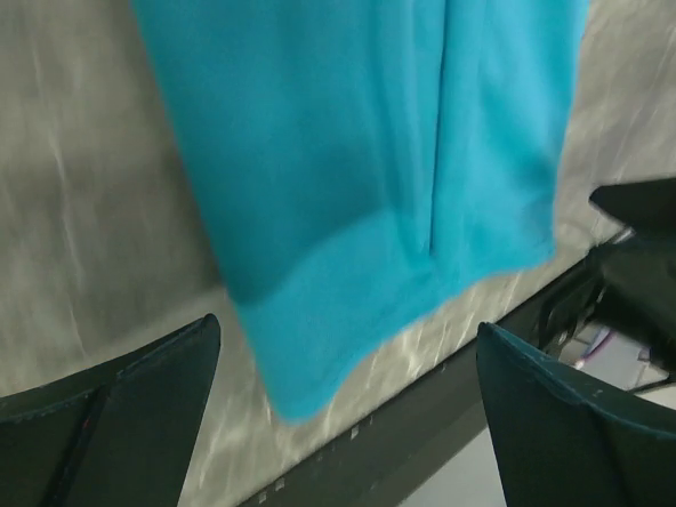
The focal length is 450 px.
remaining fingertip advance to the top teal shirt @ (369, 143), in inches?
approximately 3.1 inches
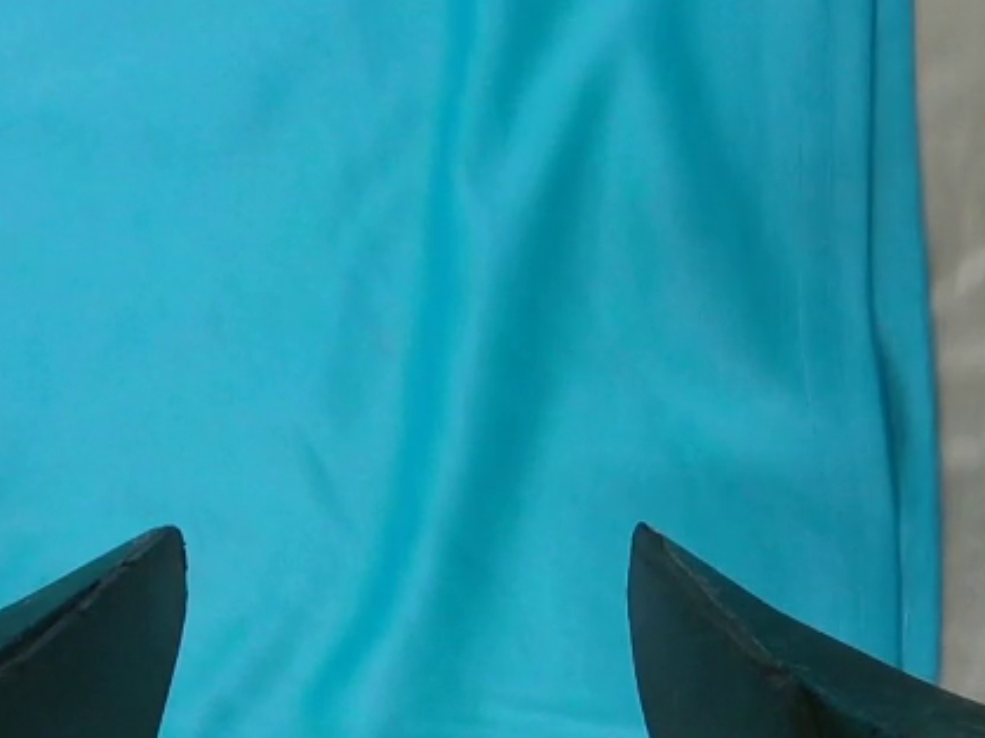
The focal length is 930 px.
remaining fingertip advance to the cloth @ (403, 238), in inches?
approximately 5.5 inches
